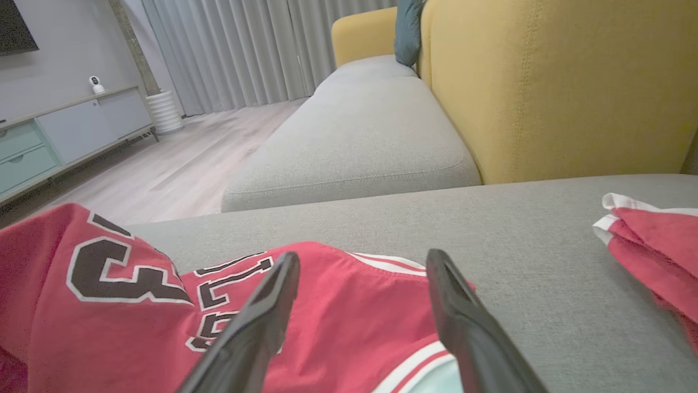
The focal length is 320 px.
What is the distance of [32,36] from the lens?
2328 millimetres

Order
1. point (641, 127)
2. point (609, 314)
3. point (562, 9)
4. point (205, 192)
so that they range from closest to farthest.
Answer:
point (609, 314), point (562, 9), point (641, 127), point (205, 192)

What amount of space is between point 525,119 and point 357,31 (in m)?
2.46

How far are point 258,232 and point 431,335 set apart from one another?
10.87 inches

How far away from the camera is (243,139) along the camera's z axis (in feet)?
8.49

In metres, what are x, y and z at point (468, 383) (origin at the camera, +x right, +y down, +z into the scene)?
(0.028, 0.043, 0.067)

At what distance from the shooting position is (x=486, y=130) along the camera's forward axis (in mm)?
619

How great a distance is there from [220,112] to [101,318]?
4196 millimetres

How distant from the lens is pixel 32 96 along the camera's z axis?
7.656 ft

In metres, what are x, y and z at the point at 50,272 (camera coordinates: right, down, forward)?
(-0.173, 0.043, 0.176)

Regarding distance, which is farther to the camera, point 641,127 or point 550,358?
point 641,127

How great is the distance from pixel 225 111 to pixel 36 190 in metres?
2.11

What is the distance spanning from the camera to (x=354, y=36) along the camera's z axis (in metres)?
2.69

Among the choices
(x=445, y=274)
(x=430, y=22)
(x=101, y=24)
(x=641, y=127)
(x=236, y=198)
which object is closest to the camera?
(x=445, y=274)

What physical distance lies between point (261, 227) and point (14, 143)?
7.879 ft

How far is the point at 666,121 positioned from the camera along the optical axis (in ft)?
1.54

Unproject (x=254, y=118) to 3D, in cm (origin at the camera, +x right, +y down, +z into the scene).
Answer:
(-92.9, -76.4, 324.9)

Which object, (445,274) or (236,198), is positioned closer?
(445,274)

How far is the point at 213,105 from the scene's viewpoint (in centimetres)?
404.6

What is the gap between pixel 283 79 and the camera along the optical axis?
149.92 inches

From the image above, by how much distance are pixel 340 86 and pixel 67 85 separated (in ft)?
8.19

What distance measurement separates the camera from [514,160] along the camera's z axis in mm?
548

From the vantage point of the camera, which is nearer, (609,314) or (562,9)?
(609,314)
